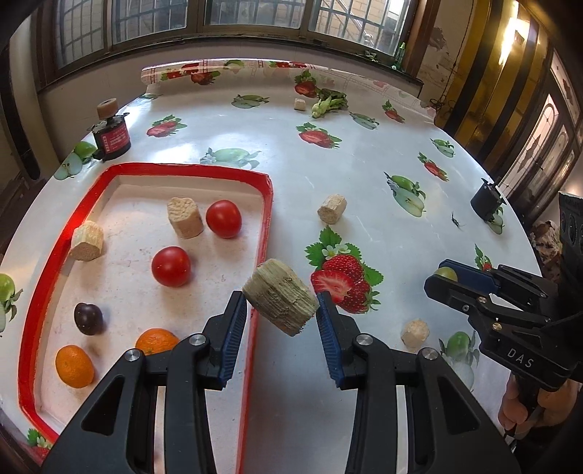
the pale ribbed cork-like cylinder at (280,302) grip opening (millimetres): 37
